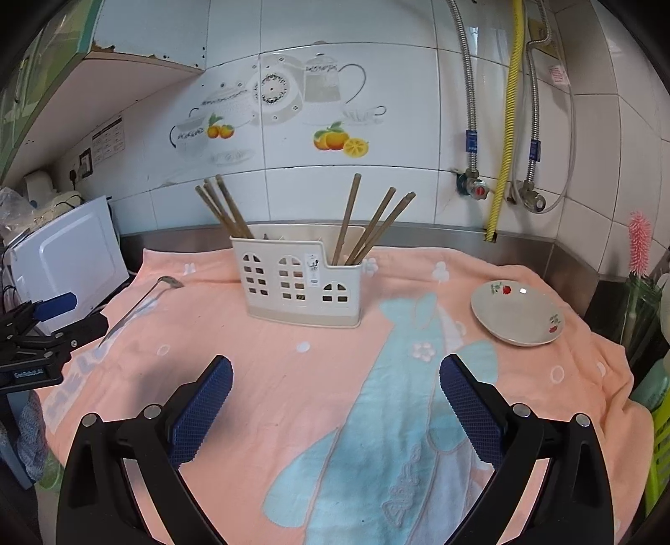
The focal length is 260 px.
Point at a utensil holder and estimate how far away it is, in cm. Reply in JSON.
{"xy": [289, 282], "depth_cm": 36.6}
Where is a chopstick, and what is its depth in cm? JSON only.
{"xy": [336, 258], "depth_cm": 34.8}
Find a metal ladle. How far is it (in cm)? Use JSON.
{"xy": [173, 282], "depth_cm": 47.9}
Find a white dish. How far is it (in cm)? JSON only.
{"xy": [517, 315], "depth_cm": 37.9}
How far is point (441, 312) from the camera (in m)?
0.417
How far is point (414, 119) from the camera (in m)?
0.372
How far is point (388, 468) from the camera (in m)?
0.204
